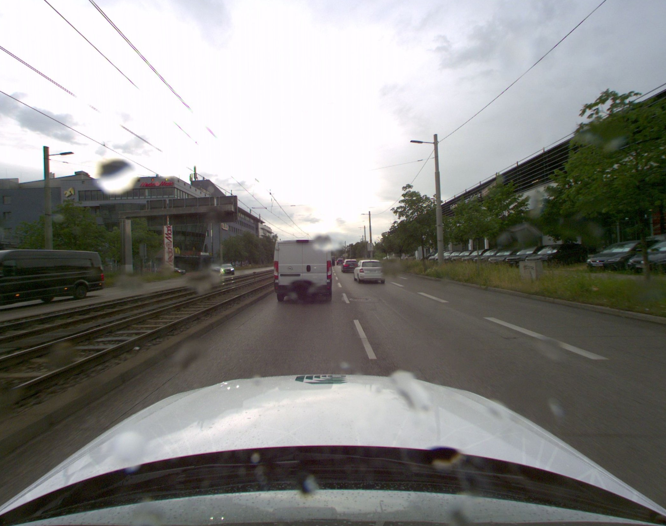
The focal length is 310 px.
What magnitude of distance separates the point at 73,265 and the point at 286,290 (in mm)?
13166

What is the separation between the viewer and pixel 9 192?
2511 inches

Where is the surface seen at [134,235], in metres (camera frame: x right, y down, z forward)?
(-24.22, -3.38, 36.37)

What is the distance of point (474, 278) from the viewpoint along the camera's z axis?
55.7 feet

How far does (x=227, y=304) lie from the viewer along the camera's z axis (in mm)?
10705

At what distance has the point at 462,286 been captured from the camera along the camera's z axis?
16422mm

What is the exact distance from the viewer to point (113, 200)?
64705mm

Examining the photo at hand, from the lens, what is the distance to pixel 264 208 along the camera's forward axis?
80.4ft

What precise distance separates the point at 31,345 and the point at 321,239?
7317 millimetres

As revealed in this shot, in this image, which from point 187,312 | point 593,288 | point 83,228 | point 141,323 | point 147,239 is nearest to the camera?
point 141,323

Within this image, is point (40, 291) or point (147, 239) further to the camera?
point (147, 239)

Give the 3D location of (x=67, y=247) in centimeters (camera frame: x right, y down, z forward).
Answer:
(-2365, -140, 2627)

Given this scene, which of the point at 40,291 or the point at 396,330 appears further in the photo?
the point at 40,291

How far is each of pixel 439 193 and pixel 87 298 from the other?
1062 inches

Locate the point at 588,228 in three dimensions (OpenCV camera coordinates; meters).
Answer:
(18.33, -2.49, 23.40)

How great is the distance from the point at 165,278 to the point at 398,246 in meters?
28.3

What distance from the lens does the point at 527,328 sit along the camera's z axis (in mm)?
6884

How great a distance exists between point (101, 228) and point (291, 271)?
92.3ft

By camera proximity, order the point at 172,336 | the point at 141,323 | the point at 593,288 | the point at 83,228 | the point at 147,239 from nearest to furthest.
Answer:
1. the point at 172,336
2. the point at 141,323
3. the point at 593,288
4. the point at 83,228
5. the point at 147,239

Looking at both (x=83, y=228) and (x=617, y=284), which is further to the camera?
(x=83, y=228)

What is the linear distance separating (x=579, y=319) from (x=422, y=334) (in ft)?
14.0

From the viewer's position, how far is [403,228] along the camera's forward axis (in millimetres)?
28637

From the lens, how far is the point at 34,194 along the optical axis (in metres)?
64.3
